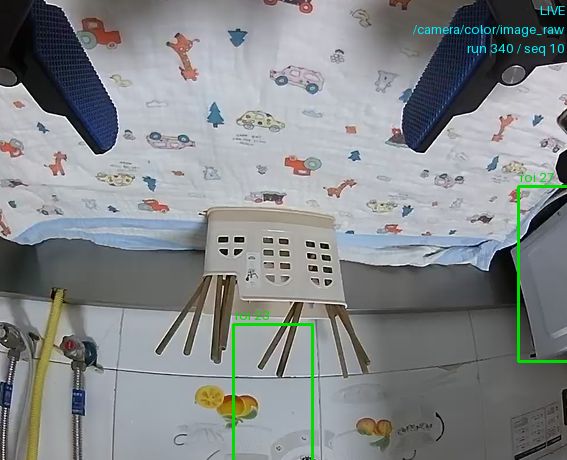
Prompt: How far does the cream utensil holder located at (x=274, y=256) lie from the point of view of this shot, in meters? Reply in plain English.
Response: Somewhere near 0.480 m.

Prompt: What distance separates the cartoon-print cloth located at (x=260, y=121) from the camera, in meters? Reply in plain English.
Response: Somewhere near 0.372 m.

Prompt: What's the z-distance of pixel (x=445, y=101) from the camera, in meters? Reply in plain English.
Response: Estimated at 0.083 m.

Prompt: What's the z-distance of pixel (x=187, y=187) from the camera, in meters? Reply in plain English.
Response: Around 0.465 m.

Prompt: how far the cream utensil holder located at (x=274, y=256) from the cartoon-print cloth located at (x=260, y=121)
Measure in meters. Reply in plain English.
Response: 0.188 m or so.

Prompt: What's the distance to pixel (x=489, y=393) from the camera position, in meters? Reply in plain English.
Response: About 0.557 m from the camera.

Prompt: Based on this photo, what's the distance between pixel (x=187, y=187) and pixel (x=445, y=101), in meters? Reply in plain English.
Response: I'd say 0.420 m.

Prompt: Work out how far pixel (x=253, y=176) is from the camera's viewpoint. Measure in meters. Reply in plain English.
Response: I'd estimate 0.452 m.

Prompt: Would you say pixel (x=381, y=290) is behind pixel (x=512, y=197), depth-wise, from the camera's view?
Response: yep

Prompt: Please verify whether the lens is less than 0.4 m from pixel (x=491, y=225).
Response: nope

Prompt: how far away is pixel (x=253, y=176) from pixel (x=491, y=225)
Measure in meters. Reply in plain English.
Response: That's roughly 0.441 m.

